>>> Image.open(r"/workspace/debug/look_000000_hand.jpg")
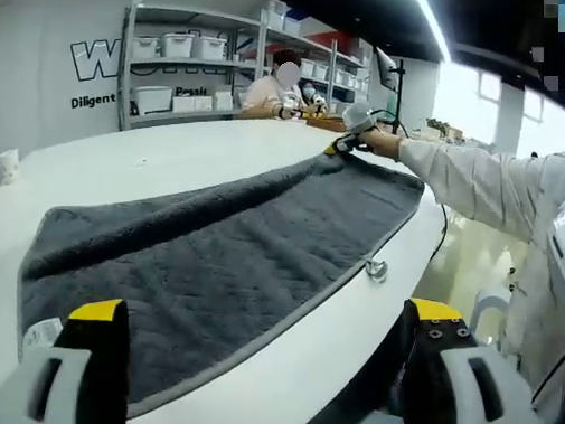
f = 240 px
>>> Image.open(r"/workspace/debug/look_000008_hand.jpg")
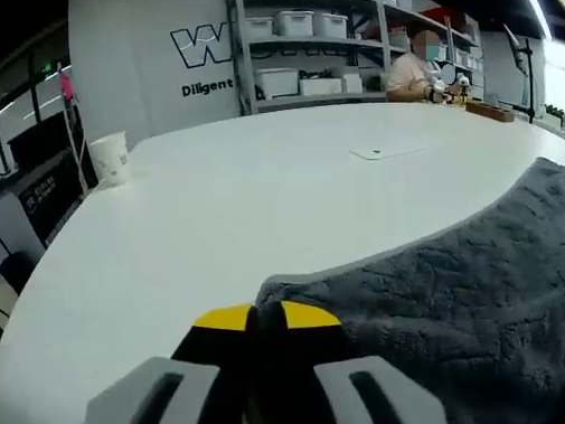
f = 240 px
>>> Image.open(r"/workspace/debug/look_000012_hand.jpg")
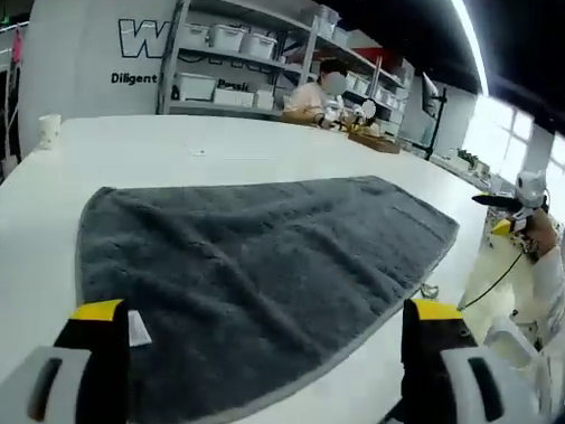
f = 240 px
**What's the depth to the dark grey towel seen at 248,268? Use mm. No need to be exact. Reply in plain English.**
Approximately 223 mm.

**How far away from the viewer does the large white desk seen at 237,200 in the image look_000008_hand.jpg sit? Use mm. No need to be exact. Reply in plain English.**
Close to 252 mm.

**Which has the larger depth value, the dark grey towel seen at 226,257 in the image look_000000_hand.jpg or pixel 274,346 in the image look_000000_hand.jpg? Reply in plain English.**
The dark grey towel seen at 226,257 in the image look_000000_hand.jpg is further.

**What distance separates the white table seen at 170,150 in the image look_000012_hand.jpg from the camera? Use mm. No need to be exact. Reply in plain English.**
Somewhere near 495 mm.

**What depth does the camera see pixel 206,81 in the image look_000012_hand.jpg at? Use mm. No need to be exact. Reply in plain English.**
Approximately 2083 mm.

